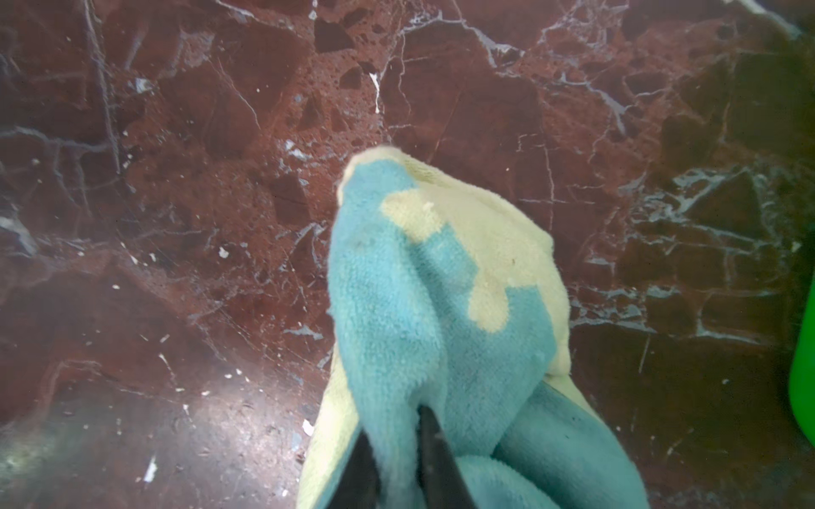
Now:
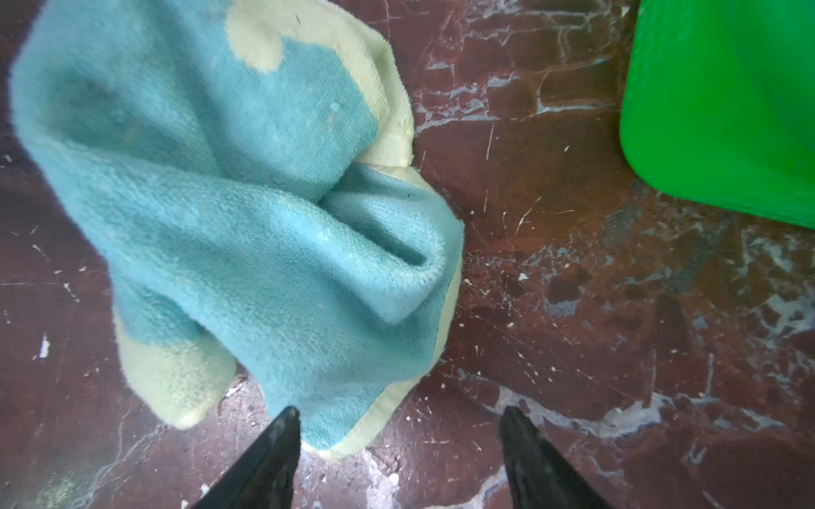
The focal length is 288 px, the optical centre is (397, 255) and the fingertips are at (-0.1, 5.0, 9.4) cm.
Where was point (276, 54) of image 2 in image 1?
[504, 314]
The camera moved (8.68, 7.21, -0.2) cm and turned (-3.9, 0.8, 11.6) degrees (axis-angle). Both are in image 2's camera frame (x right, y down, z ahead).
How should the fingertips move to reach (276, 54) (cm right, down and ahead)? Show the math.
Same point in image 1: (504, 314)
Lens distortion: small
Corrected for the turn = (504, 314) rotated by (3.9, -0.8, -11.6) degrees = (506, 272)
Parallax in x = 506 − 276 = 230 px
Pixels from centre = 506 − 397 = 109 px
Depth = (focal length × move right − pixels from centre × move ahead) / parallax = (288 × 8.68 − 109 × (-0.2)) / 230 = (2499.84 − (-21.8)) / 230 = 2521.64 / 230 = 11.0 cm
Right of the camera ≈ -4.6 cm
Down from the camera ≈ -7.2 cm
From the fingertips = (right, down, depth) − fingertips = (-4.6, -7.2, 11.0) − (-0.1, 5.0, 9.4) = (-4.5, -12.2, 1.6) cm
Between the fingers? no
